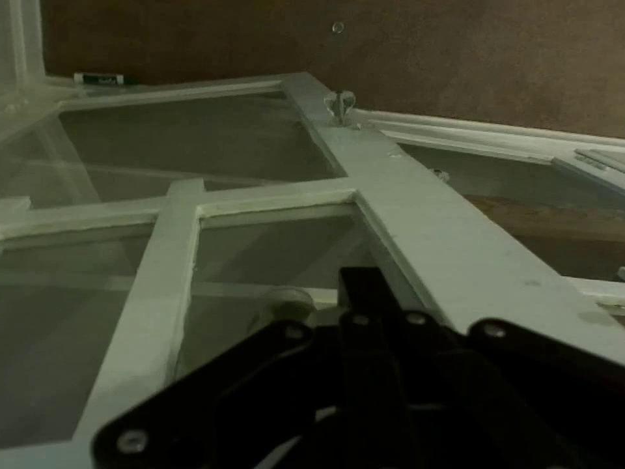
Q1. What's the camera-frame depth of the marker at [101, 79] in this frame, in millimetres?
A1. 918 millimetres

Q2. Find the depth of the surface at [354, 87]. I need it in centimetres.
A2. 101 centimetres

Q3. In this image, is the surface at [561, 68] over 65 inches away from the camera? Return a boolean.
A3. false

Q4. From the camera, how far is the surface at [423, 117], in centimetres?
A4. 105 centimetres

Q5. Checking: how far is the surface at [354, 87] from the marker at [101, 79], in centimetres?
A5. 51 centimetres

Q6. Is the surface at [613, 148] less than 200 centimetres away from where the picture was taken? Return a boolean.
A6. true

